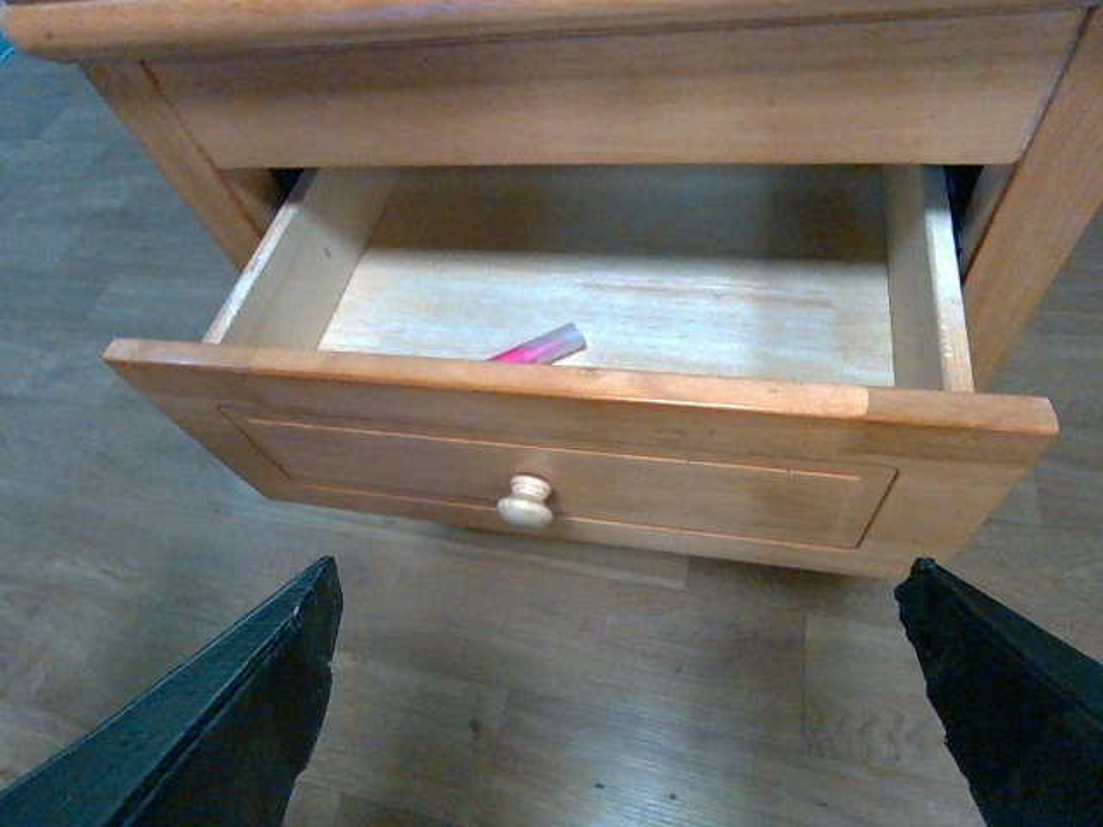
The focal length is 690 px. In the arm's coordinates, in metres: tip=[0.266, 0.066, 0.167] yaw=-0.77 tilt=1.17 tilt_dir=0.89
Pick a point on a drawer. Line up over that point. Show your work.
Drawer: pixel (569, 476)
Spot straight below the gripper: below the image
Offset right in the image ≈ -0.031 m
Offset up in the image ≈ 0.116 m
Image right, in the arm's axes = (cos(yaw), sin(yaw)) = (cos(-0.77), sin(-0.77)) = (0.718, -0.696)
Image up, in the arm's axes = (-sin(yaw), cos(yaw)) = (0.696, 0.718)
Move = offset right × image right + offset up × image up = -0.031 × (0.718, -0.696) + 0.116 × (0.696, 0.718) = (0.058, 0.105) m
New position = tip + move = (0.266, 0.066) + (0.058, 0.105) = (0.324, 0.171) m
Distance to move = √(0.058² + 0.105²) = 0.120 m
Lined up already (within 0.02 m)? 0.120 ≥ 0.02, so no
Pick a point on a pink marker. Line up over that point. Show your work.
Pink marker: pixel (536, 347)
Spot straight below the gripper: below the image
Offset right in the image ≈ -0.054 m
Offset up in the image ≈ 0.219 m
Image right, in the arm's axes = (cos(yaw), sin(yaw)) = (cos(-0.77), sin(-0.77)) = (0.718, -0.696)
Image up, in the arm's axes = (-sin(yaw), cos(yaw)) = (0.696, 0.718)
Move = offset right × image right + offset up × image up = -0.054 × (0.718, -0.696) + 0.219 × (0.696, 0.718) = (0.114, 0.195) m
New position = tip + move = (0.266, 0.066) + (0.114, 0.195) = (0.380, 0.261) m
Distance to move = √(0.114² + 0.195²) = 0.226 m
Lined up already (within 0.02 m)? 0.226 ≥ 0.02, so no
